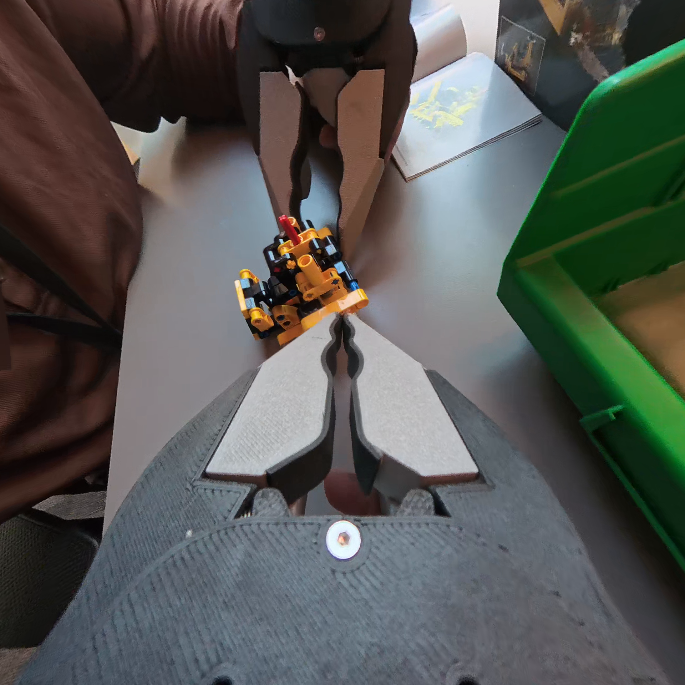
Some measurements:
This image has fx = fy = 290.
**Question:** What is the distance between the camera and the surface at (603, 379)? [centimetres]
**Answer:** 9.1 centimetres

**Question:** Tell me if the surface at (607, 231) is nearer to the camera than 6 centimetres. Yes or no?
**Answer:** no

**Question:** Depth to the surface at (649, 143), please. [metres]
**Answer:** 0.085 metres

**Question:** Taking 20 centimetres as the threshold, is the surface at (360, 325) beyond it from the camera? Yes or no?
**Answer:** no

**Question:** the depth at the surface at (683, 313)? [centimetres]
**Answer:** 13.3 centimetres

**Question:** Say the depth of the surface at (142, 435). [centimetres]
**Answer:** 20.0 centimetres

